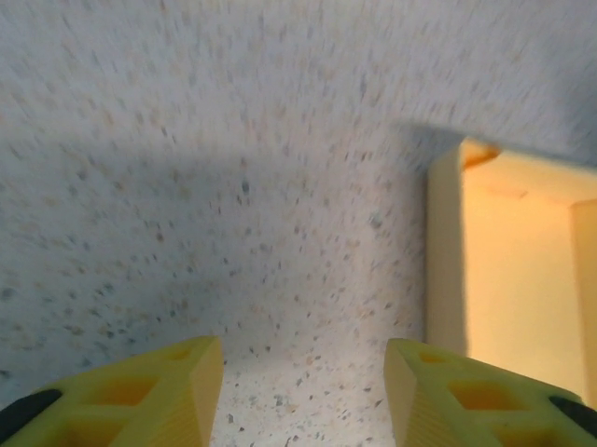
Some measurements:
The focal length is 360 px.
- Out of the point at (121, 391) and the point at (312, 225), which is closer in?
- The point at (121, 391).
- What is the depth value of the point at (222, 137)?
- 0.162 m.
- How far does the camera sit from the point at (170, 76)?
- 0.160 m.
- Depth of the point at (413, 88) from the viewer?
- 0.199 m.
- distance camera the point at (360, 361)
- 0.158 m.
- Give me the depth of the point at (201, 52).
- 0.167 m.
